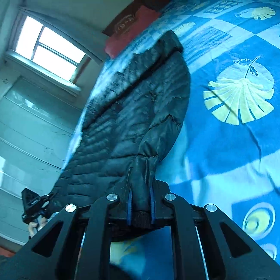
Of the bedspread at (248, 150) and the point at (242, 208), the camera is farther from the bedspread at (248, 150).
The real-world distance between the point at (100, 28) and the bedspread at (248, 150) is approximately 216.3 cm.
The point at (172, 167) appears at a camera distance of 19.2 cm.
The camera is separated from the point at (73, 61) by 192.0 cm.
